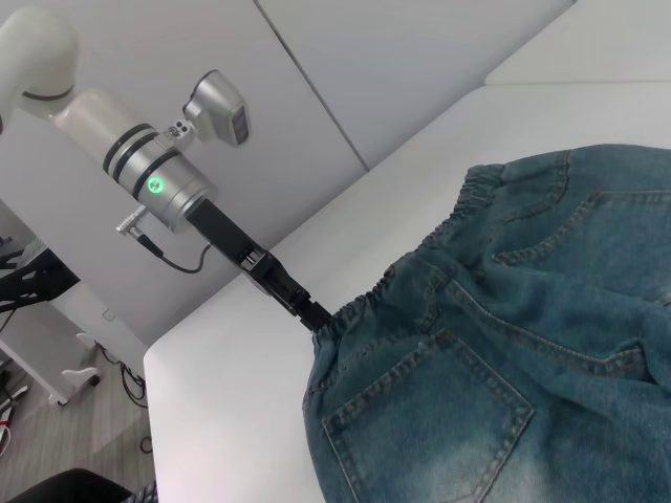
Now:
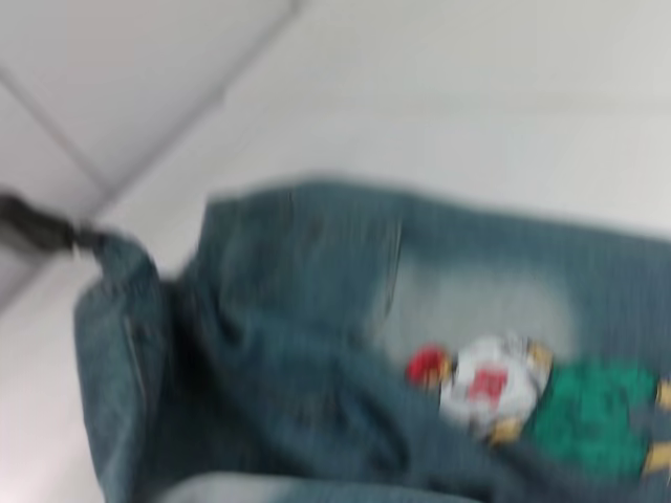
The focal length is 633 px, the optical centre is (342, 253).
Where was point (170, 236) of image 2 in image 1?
[425, 197]
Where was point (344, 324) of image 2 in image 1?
[639, 289]
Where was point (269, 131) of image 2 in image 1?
[539, 99]
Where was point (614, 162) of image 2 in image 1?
out of view
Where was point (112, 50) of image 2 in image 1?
[387, 18]
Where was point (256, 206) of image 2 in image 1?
[525, 169]
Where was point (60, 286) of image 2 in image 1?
[315, 238]
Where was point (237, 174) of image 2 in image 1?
[500, 140]
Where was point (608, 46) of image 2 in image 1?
out of view
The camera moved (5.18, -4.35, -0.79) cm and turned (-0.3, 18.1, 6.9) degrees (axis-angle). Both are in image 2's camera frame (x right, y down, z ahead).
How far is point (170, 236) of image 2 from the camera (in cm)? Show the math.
Same point in image 1: (425, 197)
Lens distortion: small
Without the rotation = (425, 197) rotated by (0.3, -18.1, -6.9) degrees = (216, 196)
Shift in x = 216 − 170 = 46 px
Pixels from centre = 216 − 342 = -126 px
Depth = (focal length × move right − pixels from centre × move ahead) / shift = (633 × 5.18 − (-126) × (-0.79)) / 46 = (3278.94 − 99.54) / 46 = 3179.4 / 46 = 69.1 cm
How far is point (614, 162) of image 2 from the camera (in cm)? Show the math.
Same point in image 1: out of view, so can't triangulate
Depth ≈ 41.6 cm
